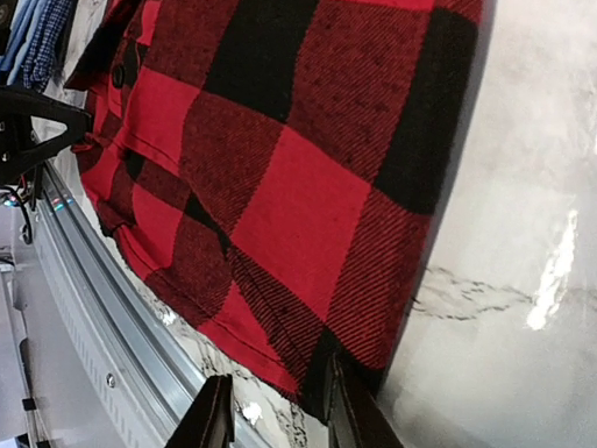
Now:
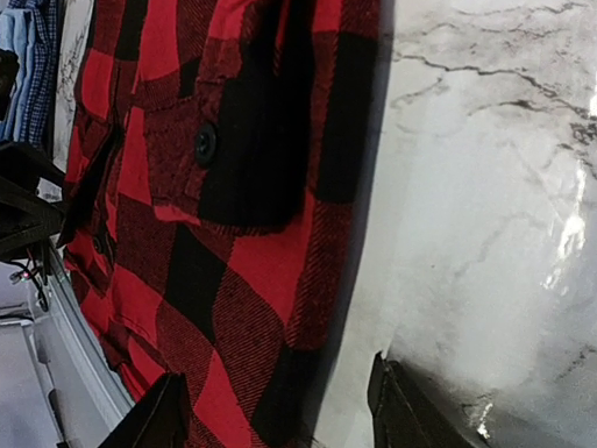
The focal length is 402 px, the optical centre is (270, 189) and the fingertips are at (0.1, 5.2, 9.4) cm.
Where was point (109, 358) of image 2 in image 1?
[105, 222]
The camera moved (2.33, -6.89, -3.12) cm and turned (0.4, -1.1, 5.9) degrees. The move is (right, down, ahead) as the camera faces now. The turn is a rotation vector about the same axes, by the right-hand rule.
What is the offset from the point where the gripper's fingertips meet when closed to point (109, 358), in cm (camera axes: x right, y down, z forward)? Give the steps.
Same point in image 1: (105, 222)
Lens distortion: too large to triangulate
Depth by eye ≈ 22.2 cm
Right of the camera ≈ -10.1 cm
Down from the camera ≈ 10.6 cm
Offset = (right, down, depth) - fingertips = (-10.1, 10.6, 22.2) - (0.1, 5.2, 9.4) = (-10.2, 5.4, 12.8) cm
Between the fingers? no
